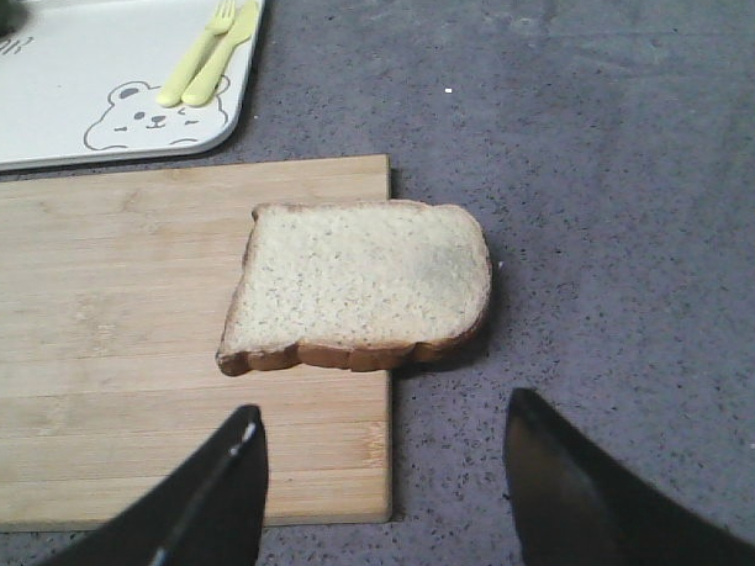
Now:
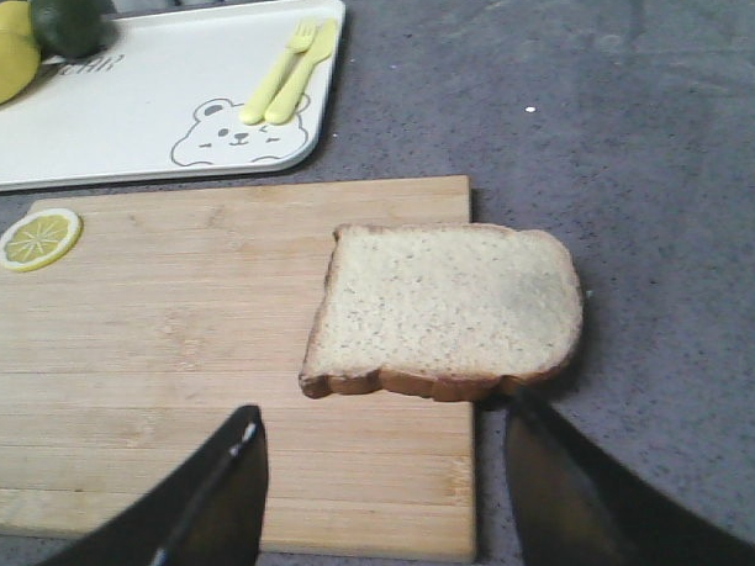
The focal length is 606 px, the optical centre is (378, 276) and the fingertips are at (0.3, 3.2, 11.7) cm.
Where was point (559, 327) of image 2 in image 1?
[469, 295]
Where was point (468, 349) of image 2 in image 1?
[383, 320]
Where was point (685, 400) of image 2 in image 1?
[585, 358]
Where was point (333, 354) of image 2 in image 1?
[251, 331]
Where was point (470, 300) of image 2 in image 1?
[386, 273]
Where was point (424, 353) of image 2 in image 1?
[342, 325]
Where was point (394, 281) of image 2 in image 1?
[312, 258]
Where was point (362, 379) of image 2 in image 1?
[279, 354]
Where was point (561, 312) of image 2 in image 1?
[472, 281]
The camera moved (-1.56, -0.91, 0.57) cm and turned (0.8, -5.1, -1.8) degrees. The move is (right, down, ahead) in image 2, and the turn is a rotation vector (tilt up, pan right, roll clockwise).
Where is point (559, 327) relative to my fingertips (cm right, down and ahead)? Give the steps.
In image 1: (469, 295)
Lens distortion: small
With the camera's turn undone = (469, 295) rotated by (-0.8, 5.1, 1.8) degrees = (524, 308)
Parallax in x = 524 - 559 = -35 px
Pixels from centre = 524 - 378 = 146 px
Depth = (focal length * move right - pixels from centre * move ahead) / parallax = (606 * (-1.56) - 146 * 0.57) / (-35) = (-945.36 - 83.22) / (-35) = -1028.58 / (-35) = 29.4 cm
Right of the camera = (x - centre x) * depth / focal length = (559 - 378) * 29.4 / 606 = 8.8 cm
Down from the camera = (y - centre y) * depth / focal length = (327 - 276) * 29.4 / 606 = 2.5 cm
From the fingertips = (right, down, depth) - fingertips = (8.8, 2.5, 29.4) - (0.3, 3.2, 11.7) = (8.5, -0.7, 17.7) cm
Between the fingers? no
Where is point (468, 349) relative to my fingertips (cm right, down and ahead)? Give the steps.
In image 1: (383, 320)
Lens distortion: small
With the camera's turn undone = (383, 320) rotated by (-0.8, 5.1, 1.8) degrees = (436, 330)
Parallax in x = 436 - 468 = -32 px
Pixels from centre = 436 - 378 = 58 px
Depth = (focal length * move right - pixels from centre * move ahead) / parallax = (606 * (-1.56) - 58 * 0.57) / (-32) = (-945.36 - 33.06) / (-32) = -978.42 / (-32) = 30.6 cm
Right of the camera = (x - centre x) * depth / focal length = (468 - 378) * 30.6 / 606 = 4.5 cm
Down from the camera = (y - centre y) * depth / focal length = (349 - 276) * 30.6 / 606 = 3.7 cm
From the fingertips = (right, down, depth) - fingertips = (4.5, 3.7, 30.6) - (0.3, 3.2, 11.7) = (4.2, 0.5, 18.9) cm
Between the fingers? no
